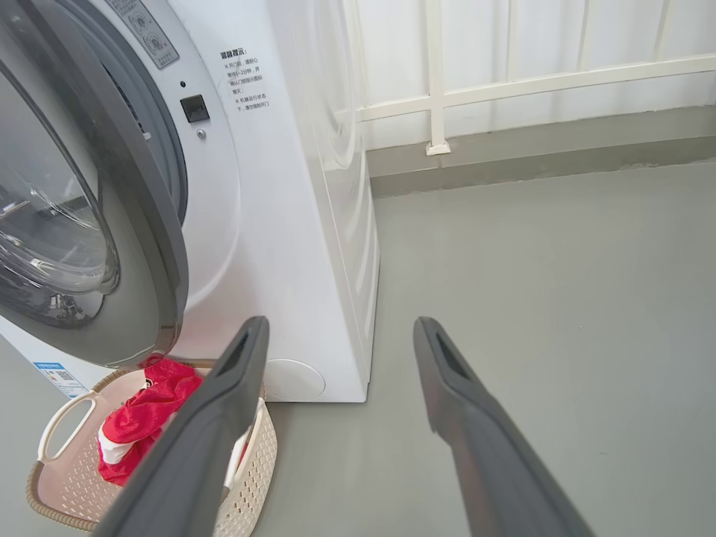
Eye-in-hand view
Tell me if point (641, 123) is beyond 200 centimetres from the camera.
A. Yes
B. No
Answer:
B. No
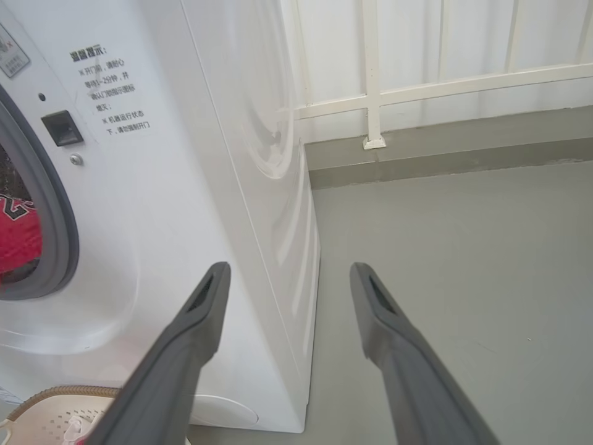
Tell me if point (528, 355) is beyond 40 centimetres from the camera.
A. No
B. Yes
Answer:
B. Yes
